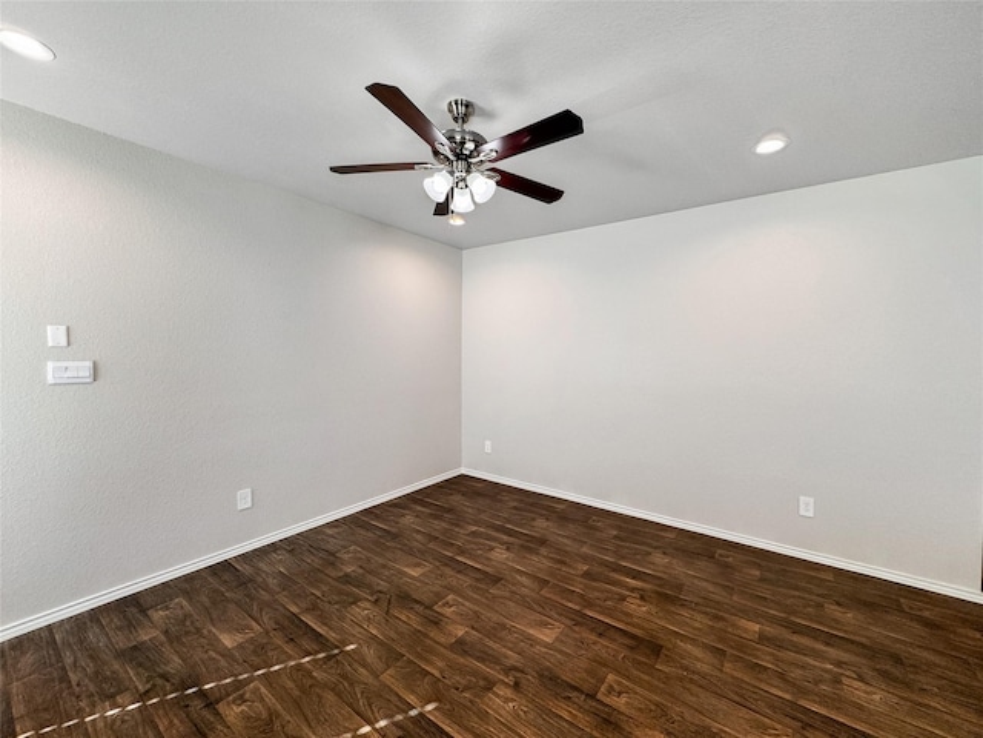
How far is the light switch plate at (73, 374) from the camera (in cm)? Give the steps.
Edge pixels: (46, 372), (95, 372)
Physical size ≈ 25.0 cm
Apparent size = 95 - 46 = 49 px
Focal length ≈ 380 px
Depth = focal length · physical size / apparent size = 380 · 25.0 / 49 = 193.9 cm
